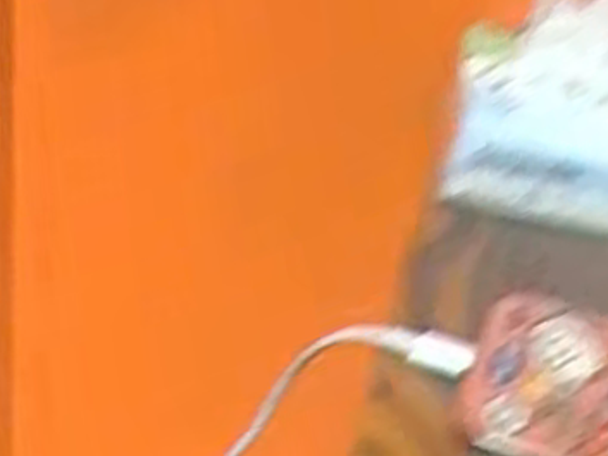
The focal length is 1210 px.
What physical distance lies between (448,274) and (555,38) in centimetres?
9.6

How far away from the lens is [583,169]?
428mm

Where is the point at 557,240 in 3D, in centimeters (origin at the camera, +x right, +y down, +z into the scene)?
(9.2, 0.4, 44.1)

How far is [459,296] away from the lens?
0.432 m

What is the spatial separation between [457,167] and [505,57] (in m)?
0.047

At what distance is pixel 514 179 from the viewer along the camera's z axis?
43.0 cm

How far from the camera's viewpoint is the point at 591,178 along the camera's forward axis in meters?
0.428

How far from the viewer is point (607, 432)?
35.1cm

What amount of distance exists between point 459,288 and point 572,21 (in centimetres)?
10.7

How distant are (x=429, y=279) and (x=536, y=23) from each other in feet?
0.333

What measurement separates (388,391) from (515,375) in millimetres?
38

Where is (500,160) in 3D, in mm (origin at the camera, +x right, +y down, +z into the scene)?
(69, -24, 427)

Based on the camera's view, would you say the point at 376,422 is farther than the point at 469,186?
No

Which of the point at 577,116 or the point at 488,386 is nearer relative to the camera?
the point at 488,386

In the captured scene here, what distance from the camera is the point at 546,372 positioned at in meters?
0.365

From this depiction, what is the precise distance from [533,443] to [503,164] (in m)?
0.118

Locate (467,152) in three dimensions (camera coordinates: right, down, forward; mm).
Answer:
(58, -27, 428)

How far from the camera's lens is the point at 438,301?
0.432 meters

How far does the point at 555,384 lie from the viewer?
0.362 meters

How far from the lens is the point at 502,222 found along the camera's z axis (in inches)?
17.16

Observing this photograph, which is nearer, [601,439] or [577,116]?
[601,439]
